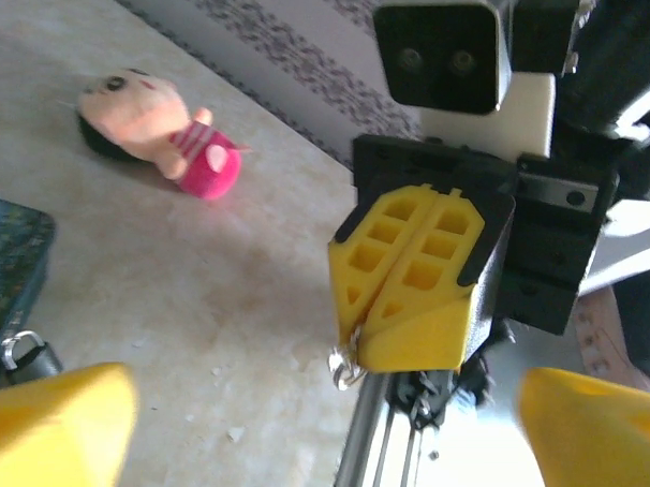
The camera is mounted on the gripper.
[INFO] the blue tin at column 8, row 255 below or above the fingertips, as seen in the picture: above
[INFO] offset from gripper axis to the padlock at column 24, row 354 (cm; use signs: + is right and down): -21.7, 13.8
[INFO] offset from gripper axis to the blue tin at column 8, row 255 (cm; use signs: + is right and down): -21.8, 6.8
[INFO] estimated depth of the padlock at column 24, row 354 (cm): 30.0
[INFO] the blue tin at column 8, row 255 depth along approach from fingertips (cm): 17.9
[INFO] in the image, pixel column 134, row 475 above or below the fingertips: below
